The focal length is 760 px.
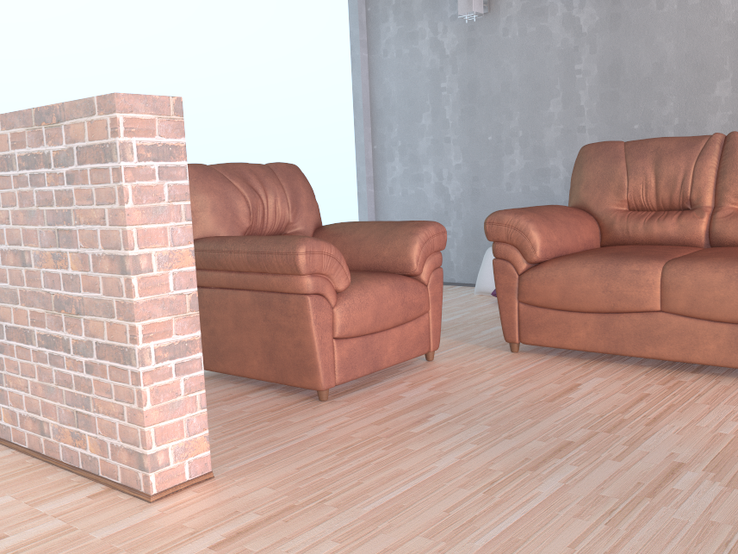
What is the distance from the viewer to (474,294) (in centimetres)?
525

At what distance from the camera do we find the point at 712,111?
4.41 m

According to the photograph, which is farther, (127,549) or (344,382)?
(344,382)

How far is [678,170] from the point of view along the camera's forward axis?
141 inches

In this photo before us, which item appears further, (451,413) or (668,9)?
(668,9)

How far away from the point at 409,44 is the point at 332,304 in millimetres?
3442

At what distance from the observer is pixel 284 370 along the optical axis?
292cm

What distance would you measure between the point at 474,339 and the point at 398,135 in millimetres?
2520

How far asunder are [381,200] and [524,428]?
382 cm

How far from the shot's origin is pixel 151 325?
2.00 metres

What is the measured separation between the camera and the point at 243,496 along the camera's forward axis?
6.66 feet

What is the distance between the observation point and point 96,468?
2192 millimetres

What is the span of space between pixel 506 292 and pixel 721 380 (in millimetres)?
972

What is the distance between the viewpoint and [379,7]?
586cm

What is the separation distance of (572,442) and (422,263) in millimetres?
1177

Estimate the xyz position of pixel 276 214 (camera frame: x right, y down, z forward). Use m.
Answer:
(-0.42, -0.28, 3.49)

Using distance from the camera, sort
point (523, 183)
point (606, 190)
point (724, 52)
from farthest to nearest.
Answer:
point (523, 183) → point (724, 52) → point (606, 190)

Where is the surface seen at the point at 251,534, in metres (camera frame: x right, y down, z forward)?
(-0.28, 0.61, 1.81)

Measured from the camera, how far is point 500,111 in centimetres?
530

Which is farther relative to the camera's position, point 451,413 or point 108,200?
point 451,413

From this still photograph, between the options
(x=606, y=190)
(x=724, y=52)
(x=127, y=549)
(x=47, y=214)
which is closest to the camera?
(x=127, y=549)

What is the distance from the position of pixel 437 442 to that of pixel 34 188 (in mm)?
1407

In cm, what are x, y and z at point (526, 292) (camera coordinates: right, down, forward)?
(70, 7, 336)
